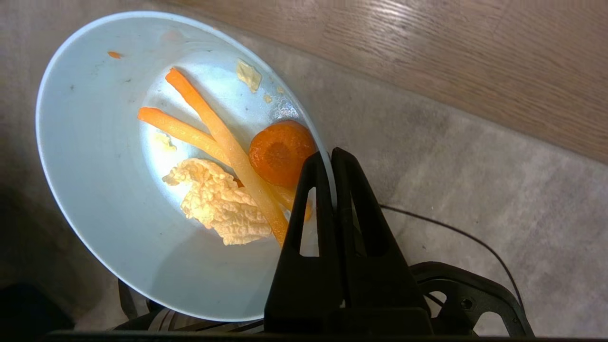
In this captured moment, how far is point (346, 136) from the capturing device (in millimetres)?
680

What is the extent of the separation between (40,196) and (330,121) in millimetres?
849

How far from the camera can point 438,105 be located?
2.085 feet

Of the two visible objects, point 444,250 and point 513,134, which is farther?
point 444,250

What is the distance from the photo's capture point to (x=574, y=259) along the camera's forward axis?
0.694m

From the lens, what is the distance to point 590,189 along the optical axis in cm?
64.3

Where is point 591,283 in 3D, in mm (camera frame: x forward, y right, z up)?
(707, 671, -262)

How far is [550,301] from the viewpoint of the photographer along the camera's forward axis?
0.736 metres

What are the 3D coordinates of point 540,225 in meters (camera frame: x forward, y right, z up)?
(0.681, 0.534, -0.122)

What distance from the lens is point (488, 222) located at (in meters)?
0.695

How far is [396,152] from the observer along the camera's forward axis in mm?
677

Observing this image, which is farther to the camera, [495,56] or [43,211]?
[43,211]

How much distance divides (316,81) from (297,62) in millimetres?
57

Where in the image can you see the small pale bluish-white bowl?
(118, 190)

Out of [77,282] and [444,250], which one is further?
[77,282]

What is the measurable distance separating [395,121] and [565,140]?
0.348 m

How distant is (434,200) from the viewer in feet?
2.289

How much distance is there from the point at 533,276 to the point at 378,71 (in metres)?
0.614
